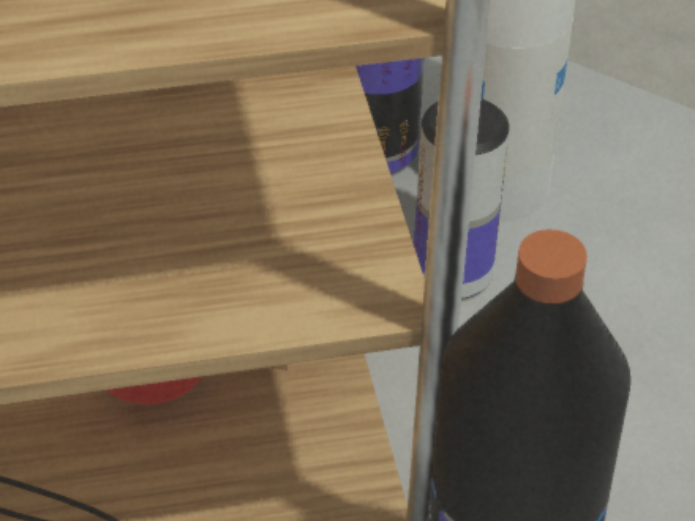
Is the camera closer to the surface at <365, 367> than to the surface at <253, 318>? no
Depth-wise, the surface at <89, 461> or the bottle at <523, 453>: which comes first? bottle at <523, 453>
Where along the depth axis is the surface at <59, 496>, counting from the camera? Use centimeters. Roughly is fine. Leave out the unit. 112
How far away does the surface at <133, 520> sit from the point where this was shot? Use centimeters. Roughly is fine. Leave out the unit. 112
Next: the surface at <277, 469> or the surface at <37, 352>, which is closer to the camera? surface at <37, 352>
